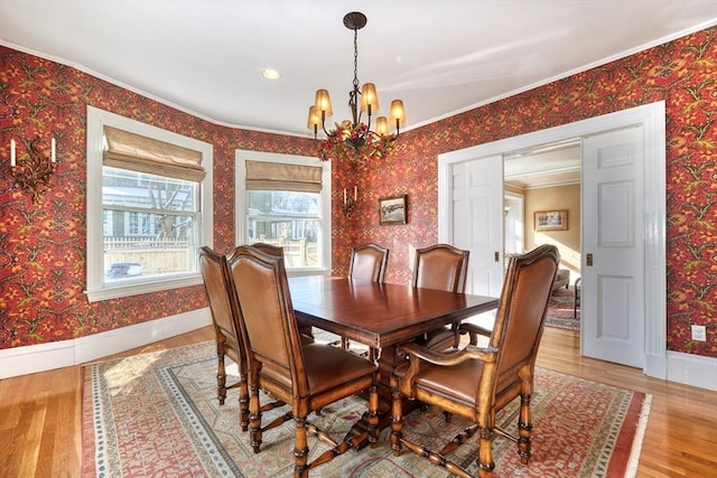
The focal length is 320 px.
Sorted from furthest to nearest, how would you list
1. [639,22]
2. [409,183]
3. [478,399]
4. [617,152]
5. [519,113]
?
[409,183] > [519,113] > [617,152] > [639,22] > [478,399]

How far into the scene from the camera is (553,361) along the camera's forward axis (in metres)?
2.92

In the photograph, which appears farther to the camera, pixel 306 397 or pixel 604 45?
pixel 604 45

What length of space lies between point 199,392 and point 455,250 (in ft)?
7.08

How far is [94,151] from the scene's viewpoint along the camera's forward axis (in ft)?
9.89

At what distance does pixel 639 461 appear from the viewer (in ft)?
5.19

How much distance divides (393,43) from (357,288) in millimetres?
1903

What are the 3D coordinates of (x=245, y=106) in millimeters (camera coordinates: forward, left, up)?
(3723, 1297, 1523)

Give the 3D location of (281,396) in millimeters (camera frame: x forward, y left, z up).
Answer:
(1480, 352, -724)

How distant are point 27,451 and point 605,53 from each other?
15.4ft

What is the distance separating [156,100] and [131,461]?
3411 millimetres

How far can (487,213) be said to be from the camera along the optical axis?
3.75 meters

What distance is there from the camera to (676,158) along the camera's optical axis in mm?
2463

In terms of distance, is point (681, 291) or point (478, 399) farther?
point (681, 291)

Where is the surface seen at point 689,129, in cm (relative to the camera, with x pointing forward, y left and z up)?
(241, -247, 82)

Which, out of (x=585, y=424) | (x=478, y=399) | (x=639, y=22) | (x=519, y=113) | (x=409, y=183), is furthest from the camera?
(x=409, y=183)

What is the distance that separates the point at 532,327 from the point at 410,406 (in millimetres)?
954

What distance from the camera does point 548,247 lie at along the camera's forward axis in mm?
1362

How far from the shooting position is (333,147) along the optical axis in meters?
2.27

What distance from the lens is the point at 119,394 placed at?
228 cm

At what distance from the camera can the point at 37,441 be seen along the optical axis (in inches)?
69.2

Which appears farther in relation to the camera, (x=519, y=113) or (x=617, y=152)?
(x=519, y=113)

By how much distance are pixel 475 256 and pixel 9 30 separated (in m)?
4.61
